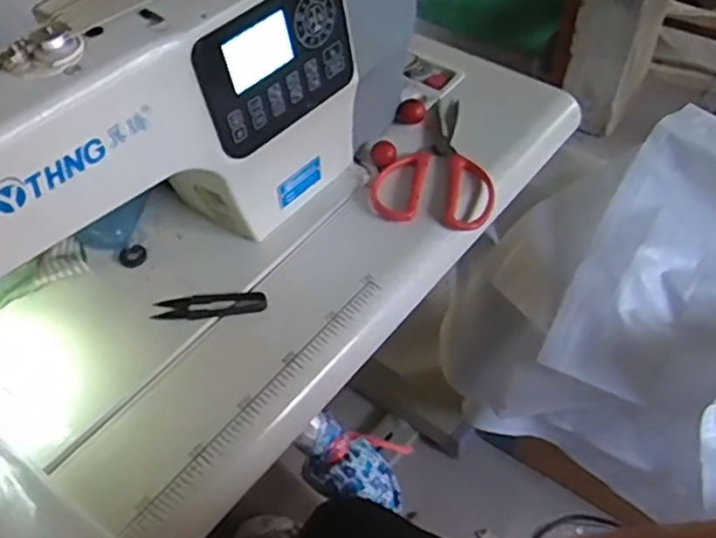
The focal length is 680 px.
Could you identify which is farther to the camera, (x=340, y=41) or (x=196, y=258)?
(x=196, y=258)

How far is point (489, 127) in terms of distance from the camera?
0.841 meters

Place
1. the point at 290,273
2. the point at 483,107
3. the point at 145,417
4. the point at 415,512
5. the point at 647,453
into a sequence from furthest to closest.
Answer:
the point at 415,512, the point at 647,453, the point at 483,107, the point at 290,273, the point at 145,417

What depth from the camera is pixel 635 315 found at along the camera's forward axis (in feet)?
2.595

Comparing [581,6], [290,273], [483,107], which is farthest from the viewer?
[581,6]

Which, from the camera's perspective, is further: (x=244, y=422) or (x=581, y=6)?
(x=581, y=6)

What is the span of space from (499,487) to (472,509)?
0.062 m

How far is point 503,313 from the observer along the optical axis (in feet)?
3.017

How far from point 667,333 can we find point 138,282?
0.576 metres

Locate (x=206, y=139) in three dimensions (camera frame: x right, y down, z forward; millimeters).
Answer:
(-115, -99, 519)

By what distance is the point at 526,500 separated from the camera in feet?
3.985

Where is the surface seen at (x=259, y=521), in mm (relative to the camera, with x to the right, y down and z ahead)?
(-160, 412, 1112)

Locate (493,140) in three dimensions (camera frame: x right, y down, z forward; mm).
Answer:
(169, -160, 847)

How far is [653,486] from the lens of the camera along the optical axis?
1.060 m

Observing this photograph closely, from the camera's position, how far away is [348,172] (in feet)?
2.302

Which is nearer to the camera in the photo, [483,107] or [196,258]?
[196,258]

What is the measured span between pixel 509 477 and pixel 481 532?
0.110 meters

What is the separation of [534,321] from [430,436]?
501 mm

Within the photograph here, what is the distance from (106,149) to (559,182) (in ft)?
2.269

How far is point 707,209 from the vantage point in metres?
0.799

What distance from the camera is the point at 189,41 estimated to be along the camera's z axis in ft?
1.544

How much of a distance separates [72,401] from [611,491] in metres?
0.928

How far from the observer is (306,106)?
22.87 inches
